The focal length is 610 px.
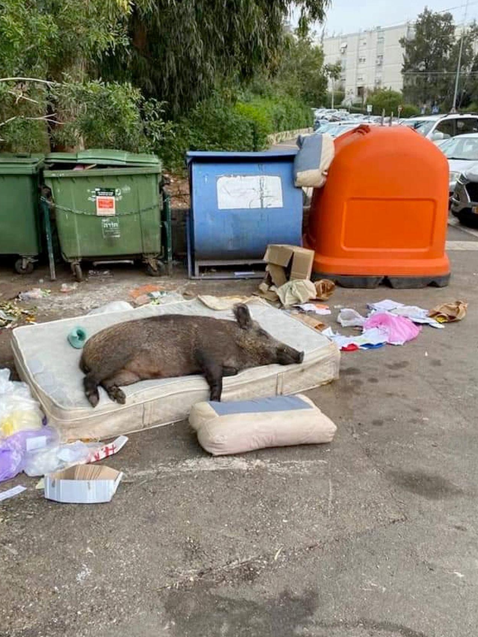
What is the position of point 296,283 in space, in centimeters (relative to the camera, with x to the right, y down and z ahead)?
(62, -38, 661)

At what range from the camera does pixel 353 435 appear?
3907 mm

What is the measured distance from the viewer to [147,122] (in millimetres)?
9436

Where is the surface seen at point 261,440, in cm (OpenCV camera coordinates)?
(13, 72, 354)

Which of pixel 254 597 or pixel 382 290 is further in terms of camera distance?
pixel 382 290

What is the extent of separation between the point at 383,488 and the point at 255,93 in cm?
3134

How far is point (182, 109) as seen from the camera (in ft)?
45.5

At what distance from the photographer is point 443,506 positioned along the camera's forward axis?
10.5 feet

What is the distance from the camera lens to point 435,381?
4779mm

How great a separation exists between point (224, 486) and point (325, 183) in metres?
4.78

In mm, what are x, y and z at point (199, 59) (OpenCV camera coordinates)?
(-794, -5203, 12326)

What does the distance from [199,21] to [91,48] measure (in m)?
3.89

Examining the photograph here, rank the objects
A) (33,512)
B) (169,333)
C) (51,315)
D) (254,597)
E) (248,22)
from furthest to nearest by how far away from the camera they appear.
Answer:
(248,22)
(51,315)
(169,333)
(33,512)
(254,597)

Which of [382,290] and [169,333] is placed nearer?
[169,333]

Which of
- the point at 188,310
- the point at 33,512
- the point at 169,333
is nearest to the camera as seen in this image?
the point at 33,512

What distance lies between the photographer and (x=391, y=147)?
6875mm

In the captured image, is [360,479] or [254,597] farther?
[360,479]

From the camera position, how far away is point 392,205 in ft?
23.0

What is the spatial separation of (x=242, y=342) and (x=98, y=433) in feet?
4.04

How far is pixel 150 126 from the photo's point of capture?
9.43 meters

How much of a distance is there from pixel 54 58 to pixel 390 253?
18.7 ft

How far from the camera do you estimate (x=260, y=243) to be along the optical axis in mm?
7381

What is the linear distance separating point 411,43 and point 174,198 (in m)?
66.4
